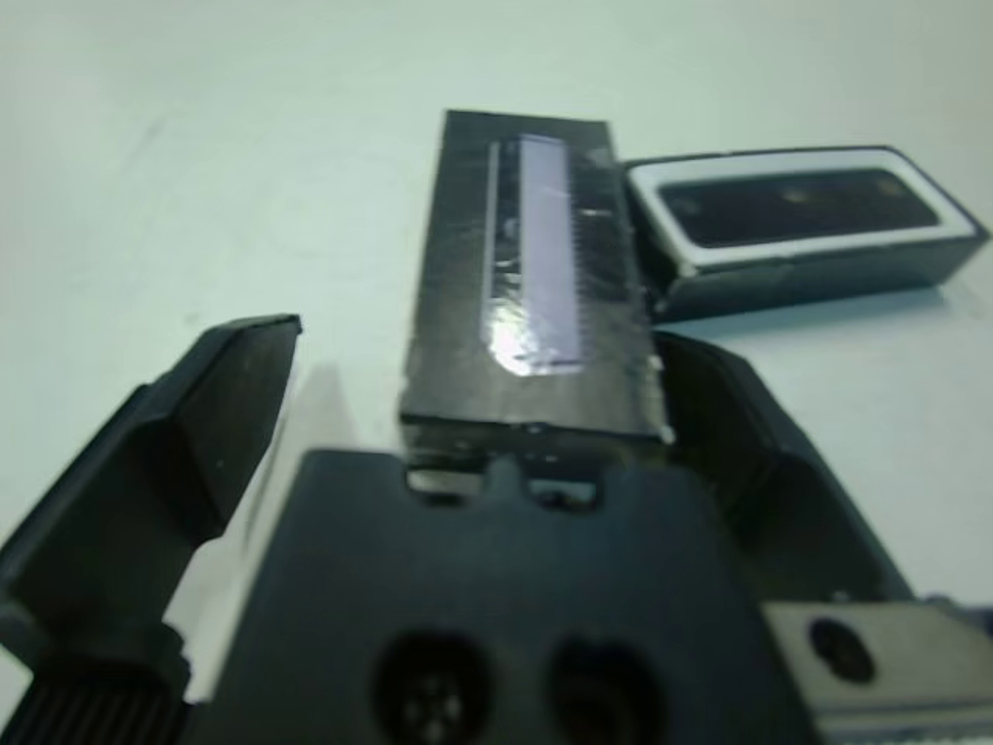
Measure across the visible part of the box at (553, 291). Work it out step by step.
True size ≈ 5.2 cm
Endpoints: (419, 291), (640, 291)
Apparent size = 640 − 419 = 221 px
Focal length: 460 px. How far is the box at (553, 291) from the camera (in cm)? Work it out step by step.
Depth = focal length × true size / apparent size = 460 × 5.2 / 221 = 10.8 cm
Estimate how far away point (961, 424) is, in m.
0.125
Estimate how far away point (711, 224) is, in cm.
13.4
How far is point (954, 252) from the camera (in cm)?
13.9
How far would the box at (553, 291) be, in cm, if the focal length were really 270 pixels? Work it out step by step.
Depth = focal length × true size / apparent size = 270 × 5.2 / 221 = 6.4 cm
